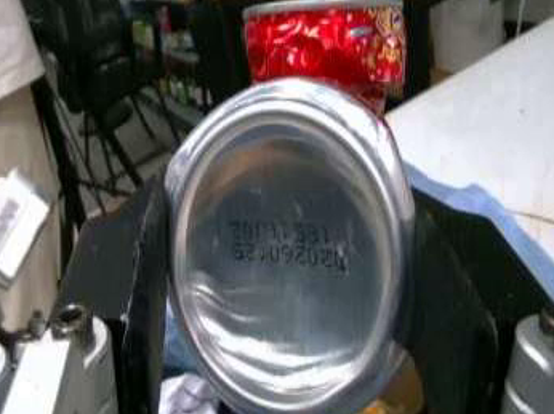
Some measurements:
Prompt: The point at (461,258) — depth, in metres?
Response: 0.101 metres

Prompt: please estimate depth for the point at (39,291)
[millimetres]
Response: 1088 millimetres

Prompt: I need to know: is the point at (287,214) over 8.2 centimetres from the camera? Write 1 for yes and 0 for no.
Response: 1

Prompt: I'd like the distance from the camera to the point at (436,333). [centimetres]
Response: 10.7 centimetres

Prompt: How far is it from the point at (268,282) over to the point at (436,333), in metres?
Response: 0.038 metres

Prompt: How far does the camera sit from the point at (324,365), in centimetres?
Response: 12.2 centimetres

